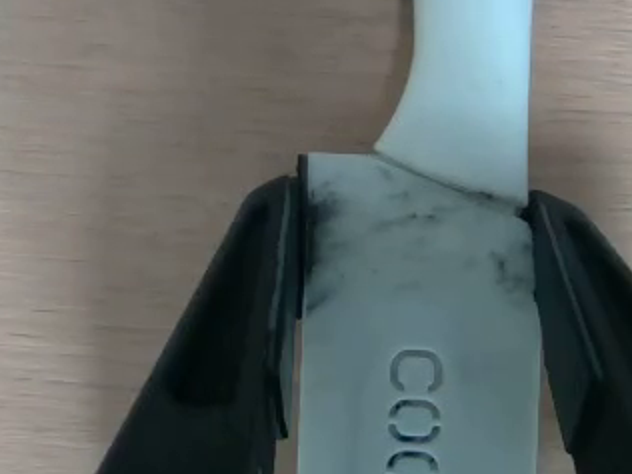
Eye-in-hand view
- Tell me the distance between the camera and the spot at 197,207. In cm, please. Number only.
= 14.7
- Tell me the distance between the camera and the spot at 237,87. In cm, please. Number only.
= 15.1
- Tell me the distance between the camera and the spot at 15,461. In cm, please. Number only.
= 14.0
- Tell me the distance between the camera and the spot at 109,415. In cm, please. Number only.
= 14.1
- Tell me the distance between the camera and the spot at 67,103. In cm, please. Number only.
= 15.0
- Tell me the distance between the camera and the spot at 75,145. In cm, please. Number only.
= 14.9
